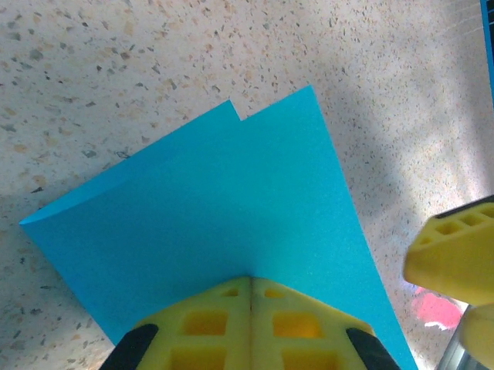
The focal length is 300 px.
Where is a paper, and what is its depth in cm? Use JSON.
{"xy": [249, 198], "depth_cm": 8.8}
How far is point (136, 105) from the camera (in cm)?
11.8
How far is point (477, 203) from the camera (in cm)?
16.1
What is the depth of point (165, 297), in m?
0.090
